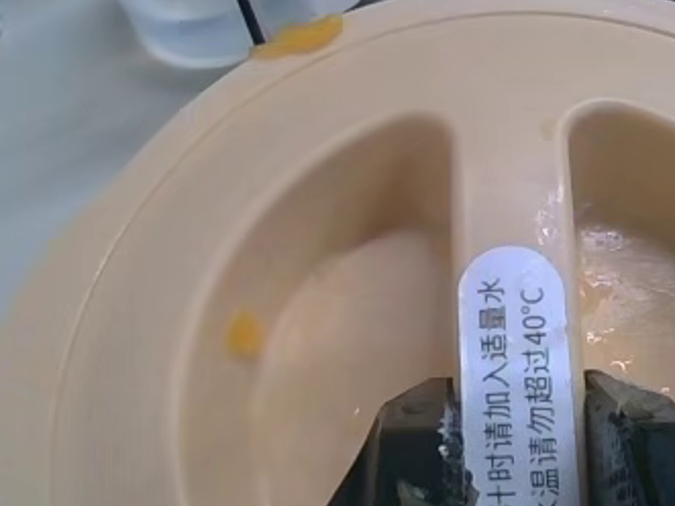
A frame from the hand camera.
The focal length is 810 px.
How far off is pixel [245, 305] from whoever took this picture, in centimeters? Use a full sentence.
Relative to the camera, pixel [245, 305] sits at a depth of 12.5 cm.
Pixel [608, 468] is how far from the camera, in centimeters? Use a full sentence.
Relative to the camera, pixel [608, 468] sits at a depth of 8.0 cm.
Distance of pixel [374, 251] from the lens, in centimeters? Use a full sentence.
The range from the camera to pixel [374, 251] is 13.3 cm.
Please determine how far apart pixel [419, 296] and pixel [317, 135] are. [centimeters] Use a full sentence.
The distance from pixel [419, 296] to pixel [317, 135] is 3.0 cm.
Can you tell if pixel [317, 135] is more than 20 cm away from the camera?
no
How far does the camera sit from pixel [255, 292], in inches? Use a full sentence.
The z-distance from the camera to pixel [255, 292] is 5.0 in.
